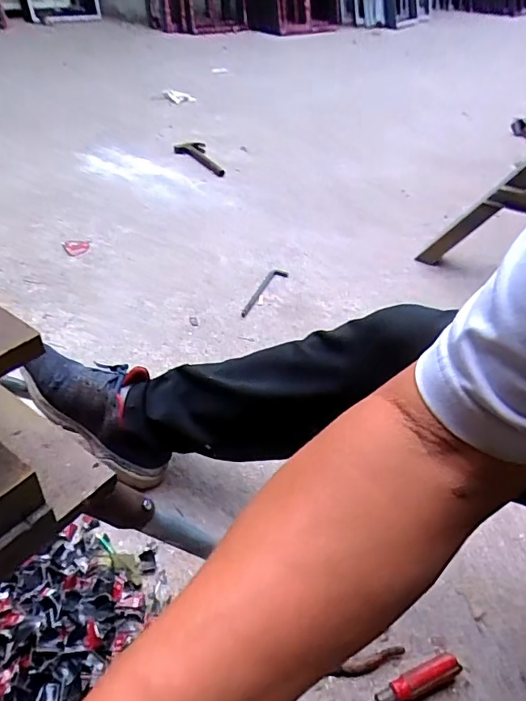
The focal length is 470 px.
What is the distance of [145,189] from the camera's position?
5.223 feet

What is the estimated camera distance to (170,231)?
139.2 centimetres

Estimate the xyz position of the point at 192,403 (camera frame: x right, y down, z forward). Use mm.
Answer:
(-93, 70, 625)

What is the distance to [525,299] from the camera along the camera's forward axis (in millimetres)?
208

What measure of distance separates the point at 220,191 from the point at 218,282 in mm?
577

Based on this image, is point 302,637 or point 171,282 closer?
point 302,637

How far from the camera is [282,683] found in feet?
0.653

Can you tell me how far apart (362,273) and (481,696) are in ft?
3.036

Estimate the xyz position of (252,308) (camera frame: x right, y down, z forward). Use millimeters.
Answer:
(-23, -97, 1086)

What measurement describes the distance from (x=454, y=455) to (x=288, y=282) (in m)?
0.974

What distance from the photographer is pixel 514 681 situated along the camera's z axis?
56.2 centimetres

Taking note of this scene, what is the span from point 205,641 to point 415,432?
0.138 meters

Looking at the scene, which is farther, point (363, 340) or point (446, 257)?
point (446, 257)

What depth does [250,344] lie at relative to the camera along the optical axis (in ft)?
3.286

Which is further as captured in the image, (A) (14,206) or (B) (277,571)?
(A) (14,206)

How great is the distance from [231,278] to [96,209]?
541mm

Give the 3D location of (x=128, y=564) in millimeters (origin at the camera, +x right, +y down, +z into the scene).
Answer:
(-176, 280, 621)

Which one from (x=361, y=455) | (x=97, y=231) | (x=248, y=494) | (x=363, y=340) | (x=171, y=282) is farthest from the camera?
(x=97, y=231)

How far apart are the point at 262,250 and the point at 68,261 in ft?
1.627

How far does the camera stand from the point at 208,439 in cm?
63.0

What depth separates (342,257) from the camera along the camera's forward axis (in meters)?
1.359

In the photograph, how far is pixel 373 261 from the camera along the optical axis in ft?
4.199

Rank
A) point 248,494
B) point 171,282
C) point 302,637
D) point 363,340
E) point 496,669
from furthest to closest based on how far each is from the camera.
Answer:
point 171,282
point 248,494
point 496,669
point 363,340
point 302,637
